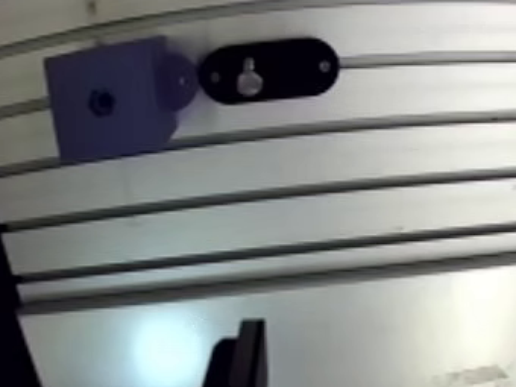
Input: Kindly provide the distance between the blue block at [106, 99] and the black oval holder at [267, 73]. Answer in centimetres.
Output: 12.1
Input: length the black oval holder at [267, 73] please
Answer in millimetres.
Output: 107
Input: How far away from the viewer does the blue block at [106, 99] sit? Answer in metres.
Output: 0.371
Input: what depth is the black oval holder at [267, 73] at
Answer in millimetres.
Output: 418
